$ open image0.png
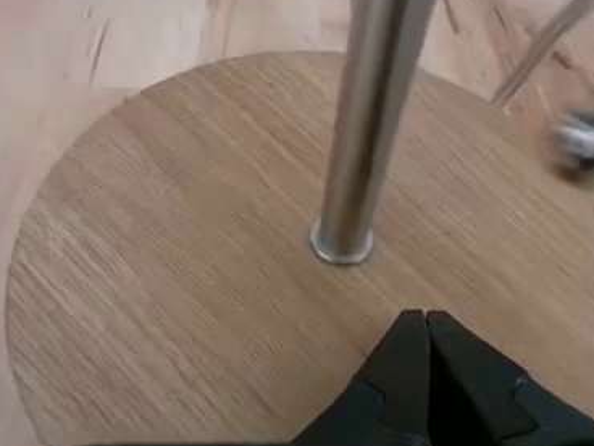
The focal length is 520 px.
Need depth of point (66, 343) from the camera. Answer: 10.6 centimetres.
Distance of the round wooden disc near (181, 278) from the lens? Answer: 11.4 centimetres.
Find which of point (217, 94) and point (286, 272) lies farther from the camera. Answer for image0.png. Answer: Point (217, 94).
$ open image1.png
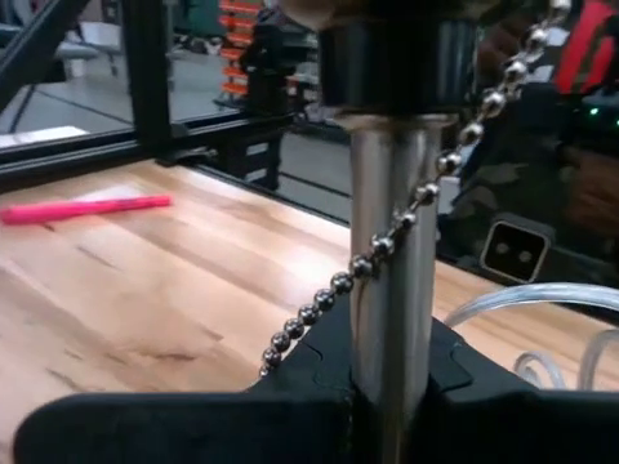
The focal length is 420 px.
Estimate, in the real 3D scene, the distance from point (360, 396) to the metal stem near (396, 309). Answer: 1.5 centimetres.
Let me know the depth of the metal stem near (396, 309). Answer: 5.8 centimetres.
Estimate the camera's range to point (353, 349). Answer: 6.4 centimetres.
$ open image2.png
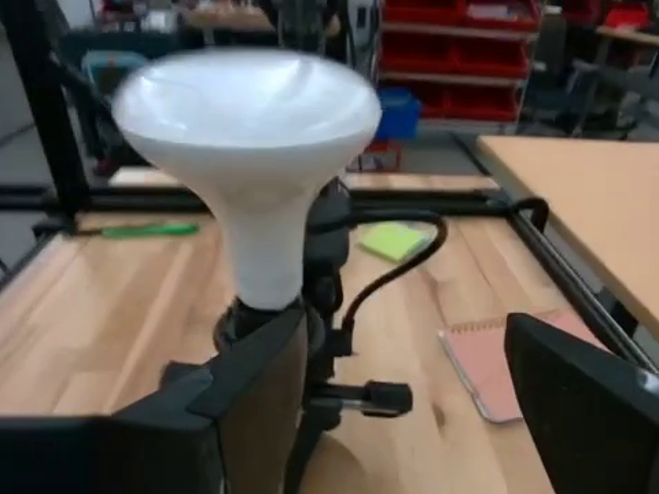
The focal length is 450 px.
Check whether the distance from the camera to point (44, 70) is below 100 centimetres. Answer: Yes.
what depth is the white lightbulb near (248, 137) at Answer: 14.8 centimetres.
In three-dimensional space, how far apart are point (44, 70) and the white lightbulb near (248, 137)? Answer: 62.2 centimetres.
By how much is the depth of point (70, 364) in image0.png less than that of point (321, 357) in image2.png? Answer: 19.7 centimetres.
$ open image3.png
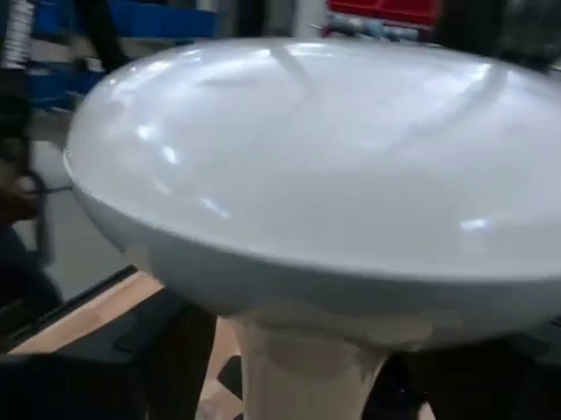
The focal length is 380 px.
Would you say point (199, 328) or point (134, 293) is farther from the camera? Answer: Point (134, 293).
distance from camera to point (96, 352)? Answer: 5.7 centimetres.
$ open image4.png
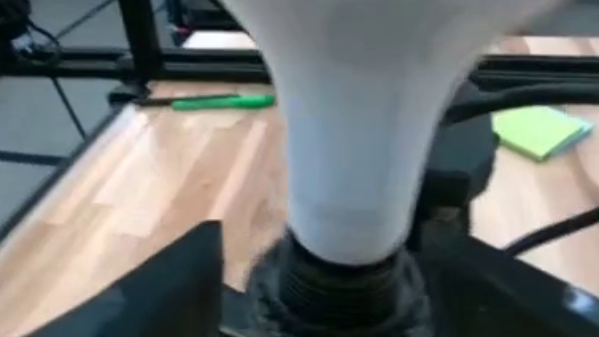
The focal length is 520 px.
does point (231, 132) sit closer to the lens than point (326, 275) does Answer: No.
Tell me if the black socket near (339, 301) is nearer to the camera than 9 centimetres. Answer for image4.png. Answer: No.
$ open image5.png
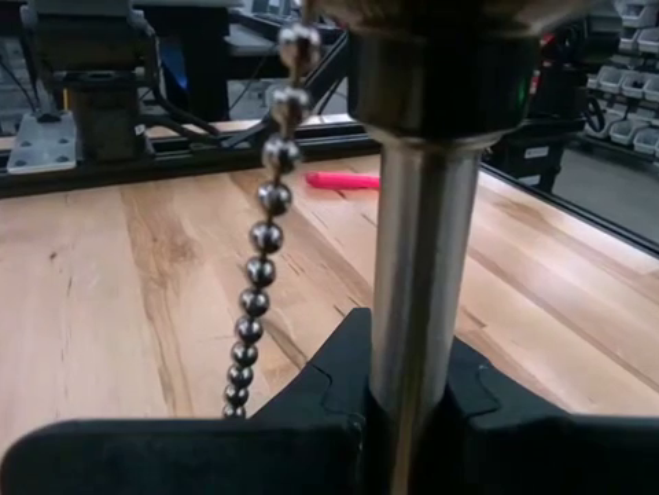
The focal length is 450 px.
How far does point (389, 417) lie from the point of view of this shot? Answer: 6.5 centimetres.
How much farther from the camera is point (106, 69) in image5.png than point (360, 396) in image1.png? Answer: 32.7 centimetres.
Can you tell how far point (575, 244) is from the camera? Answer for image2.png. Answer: 70.0 centimetres.
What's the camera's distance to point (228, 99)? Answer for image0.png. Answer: 13.8 centimetres.
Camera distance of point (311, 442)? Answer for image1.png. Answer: 3.6 centimetres.
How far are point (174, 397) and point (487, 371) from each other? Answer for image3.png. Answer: 5.6 centimetres.
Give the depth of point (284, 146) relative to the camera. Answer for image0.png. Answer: 13.2 centimetres.
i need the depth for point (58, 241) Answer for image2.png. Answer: 66.8 centimetres.
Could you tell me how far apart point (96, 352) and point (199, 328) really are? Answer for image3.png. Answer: 2.7 centimetres.
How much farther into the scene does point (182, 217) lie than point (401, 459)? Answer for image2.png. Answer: 35.0 centimetres.
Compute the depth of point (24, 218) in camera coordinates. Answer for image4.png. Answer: 50.2 centimetres.
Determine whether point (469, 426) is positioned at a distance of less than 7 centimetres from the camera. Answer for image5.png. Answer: Yes.
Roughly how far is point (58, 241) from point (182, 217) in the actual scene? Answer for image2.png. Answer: 17.2 centimetres.
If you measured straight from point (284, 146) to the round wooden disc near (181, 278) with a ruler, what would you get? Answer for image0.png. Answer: 4.2 centimetres.
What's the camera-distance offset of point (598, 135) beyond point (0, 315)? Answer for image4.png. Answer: 15.5 centimetres.
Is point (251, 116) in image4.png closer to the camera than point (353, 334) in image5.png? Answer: No.
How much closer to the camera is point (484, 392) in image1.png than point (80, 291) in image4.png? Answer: 36.7 centimetres.
